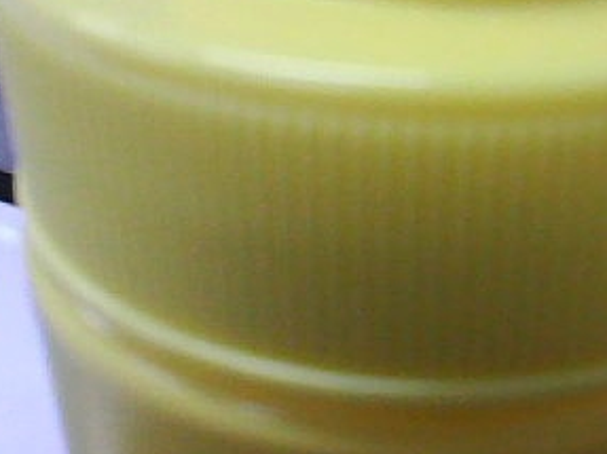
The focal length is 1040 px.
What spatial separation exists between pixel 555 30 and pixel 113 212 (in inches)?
1.06

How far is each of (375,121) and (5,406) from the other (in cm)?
35.4

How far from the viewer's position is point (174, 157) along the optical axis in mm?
56

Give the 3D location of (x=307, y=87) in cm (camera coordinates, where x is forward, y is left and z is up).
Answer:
(5.3, 0.0, 0.7)

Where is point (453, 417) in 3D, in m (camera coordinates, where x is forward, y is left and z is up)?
(0.059, -0.009, -0.011)

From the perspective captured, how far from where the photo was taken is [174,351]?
0.206 ft

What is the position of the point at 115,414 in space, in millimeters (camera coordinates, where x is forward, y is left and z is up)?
(69, 12, -12)

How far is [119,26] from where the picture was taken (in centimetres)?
5.8

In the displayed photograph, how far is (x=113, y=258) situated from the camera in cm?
6.3

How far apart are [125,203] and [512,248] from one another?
2.2 cm

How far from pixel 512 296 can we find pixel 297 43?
0.058ft

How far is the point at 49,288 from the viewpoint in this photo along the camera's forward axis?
0.070m

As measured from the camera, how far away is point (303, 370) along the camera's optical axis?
2.33 inches

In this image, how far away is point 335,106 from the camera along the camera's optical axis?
52mm

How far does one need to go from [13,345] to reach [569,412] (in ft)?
1.216

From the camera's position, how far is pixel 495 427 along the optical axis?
5.9 cm

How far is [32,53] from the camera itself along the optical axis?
6.1cm
